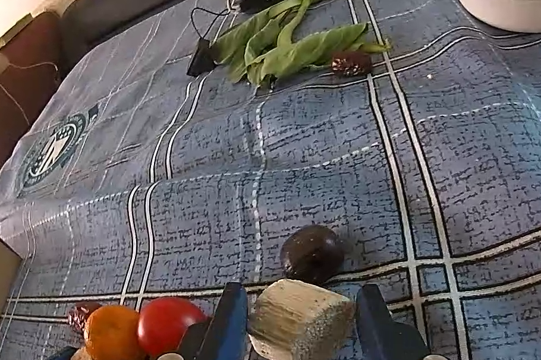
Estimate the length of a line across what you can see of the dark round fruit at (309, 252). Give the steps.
Physical size: about 2.5 cm
Opposite edges: (282, 246), (342, 260)
Apparent size = sqrt((342 - 282)^2 + (260 - 246)^2) = 62 px
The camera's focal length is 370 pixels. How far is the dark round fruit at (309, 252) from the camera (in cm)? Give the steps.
Depth = focal length * physical size / apparent size = 370 * 2.5 / 62 = 14.9 cm
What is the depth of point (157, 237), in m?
0.200
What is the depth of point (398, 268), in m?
0.139
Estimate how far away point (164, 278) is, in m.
0.183
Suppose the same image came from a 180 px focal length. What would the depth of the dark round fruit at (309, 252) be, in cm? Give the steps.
Depth = focal length * physical size / apparent size = 180 * 2.5 / 62 = 7.3 cm
